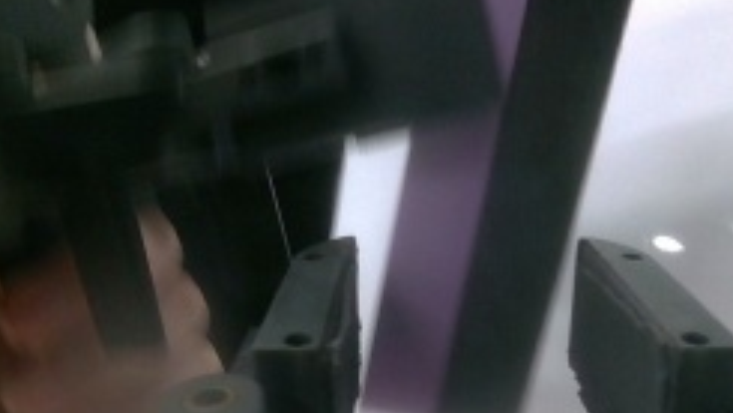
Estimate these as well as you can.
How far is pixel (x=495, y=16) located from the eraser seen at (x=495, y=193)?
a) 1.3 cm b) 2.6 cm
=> b
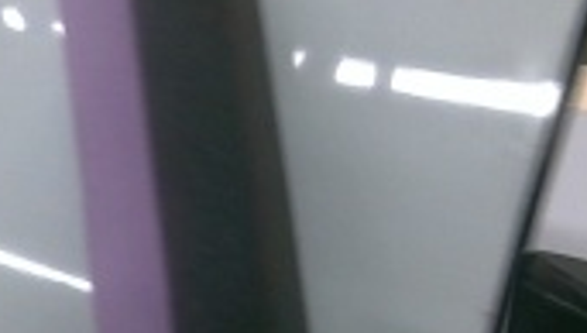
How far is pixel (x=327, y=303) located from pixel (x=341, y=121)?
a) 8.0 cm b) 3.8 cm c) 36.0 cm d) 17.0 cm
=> b
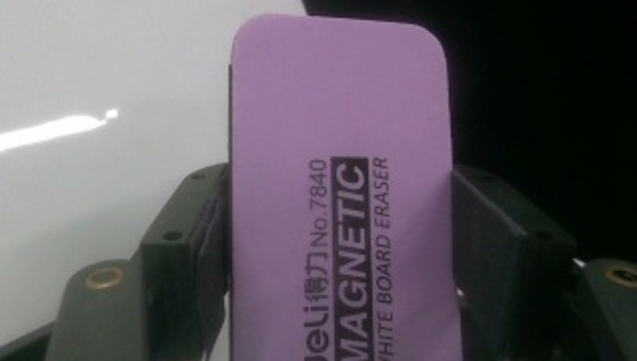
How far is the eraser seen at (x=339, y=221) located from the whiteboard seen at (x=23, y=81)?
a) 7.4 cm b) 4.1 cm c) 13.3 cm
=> c
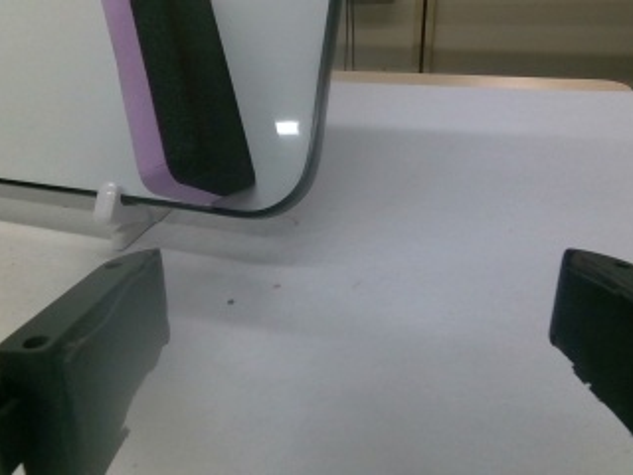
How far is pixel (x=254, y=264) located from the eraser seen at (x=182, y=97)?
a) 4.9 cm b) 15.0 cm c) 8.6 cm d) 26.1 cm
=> c
